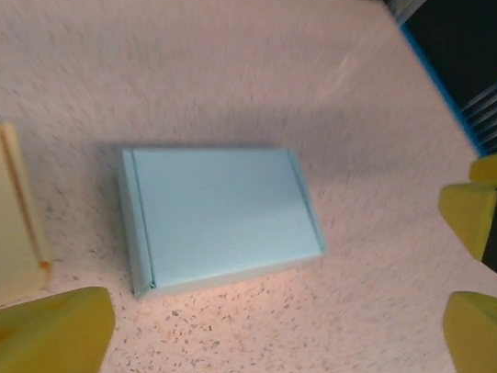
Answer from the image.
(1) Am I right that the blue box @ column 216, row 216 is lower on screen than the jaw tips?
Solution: No
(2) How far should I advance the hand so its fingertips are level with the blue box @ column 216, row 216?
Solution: 15.8 centimeters
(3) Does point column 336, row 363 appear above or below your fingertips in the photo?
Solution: Below
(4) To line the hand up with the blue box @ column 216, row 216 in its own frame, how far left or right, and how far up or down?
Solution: Left 4.7 centimeters; down 7.6 centimeters
